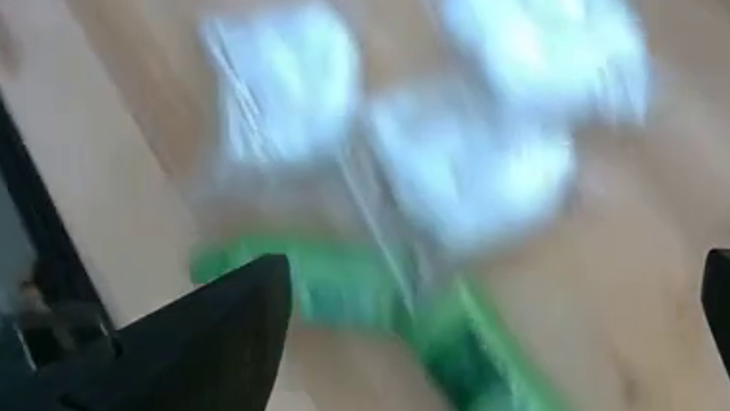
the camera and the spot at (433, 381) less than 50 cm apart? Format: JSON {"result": true}
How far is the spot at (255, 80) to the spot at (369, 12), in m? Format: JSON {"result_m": 0.066}
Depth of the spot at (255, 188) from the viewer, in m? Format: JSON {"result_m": 0.307}
